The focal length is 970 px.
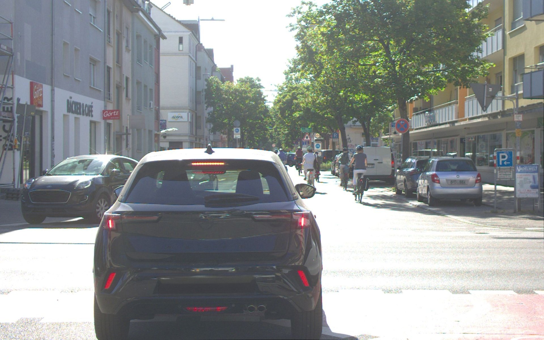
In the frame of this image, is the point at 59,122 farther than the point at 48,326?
Yes

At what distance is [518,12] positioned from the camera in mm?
42612

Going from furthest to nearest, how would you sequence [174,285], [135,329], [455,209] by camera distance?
[455,209] > [135,329] > [174,285]

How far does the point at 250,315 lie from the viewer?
7589 mm

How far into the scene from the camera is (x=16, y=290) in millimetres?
10752

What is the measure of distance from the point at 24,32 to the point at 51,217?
36.4 ft

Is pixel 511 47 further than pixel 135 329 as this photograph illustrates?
Yes

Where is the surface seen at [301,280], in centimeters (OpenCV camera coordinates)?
(23, 83, 709)

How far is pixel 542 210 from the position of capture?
26.5 meters

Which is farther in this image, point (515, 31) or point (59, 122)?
point (515, 31)

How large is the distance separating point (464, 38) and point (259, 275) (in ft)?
113

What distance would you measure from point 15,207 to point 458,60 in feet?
61.3

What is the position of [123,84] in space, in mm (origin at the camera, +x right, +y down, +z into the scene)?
(-7606, -4243, 50484)

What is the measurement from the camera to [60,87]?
35549mm

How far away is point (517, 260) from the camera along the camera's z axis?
13456 millimetres

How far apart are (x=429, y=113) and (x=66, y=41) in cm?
3929

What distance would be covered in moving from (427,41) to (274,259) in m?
31.2

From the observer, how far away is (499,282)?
439 inches

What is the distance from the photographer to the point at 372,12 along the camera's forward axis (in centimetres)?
3802

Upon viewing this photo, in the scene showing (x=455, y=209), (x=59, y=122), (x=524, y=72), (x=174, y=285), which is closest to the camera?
(x=174, y=285)

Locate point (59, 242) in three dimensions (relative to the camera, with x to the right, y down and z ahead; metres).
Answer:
(-3.48, 1.24, 16.01)

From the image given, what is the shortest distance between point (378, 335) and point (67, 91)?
30.1 metres

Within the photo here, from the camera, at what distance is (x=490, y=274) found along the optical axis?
11935 millimetres
